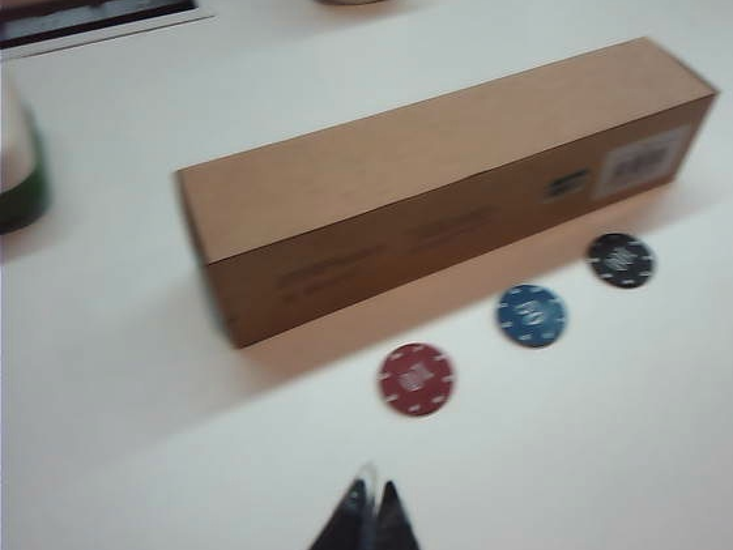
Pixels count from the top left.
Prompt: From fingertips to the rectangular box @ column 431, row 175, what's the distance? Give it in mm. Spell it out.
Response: two hundred thirteen millimetres

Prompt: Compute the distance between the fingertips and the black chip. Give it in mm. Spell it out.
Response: two hundred eighty-five millimetres

